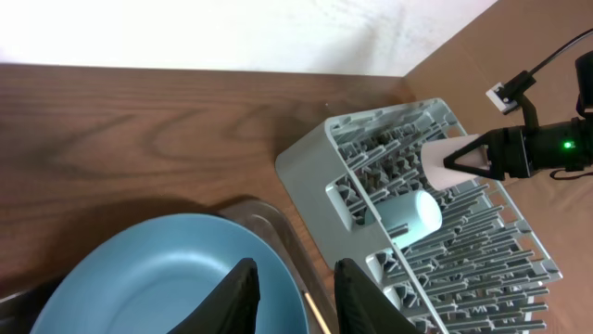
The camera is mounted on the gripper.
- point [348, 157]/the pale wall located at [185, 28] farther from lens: point [348, 157]
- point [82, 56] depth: 0.311 m
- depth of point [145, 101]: 0.346 m
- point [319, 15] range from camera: 0.448 m
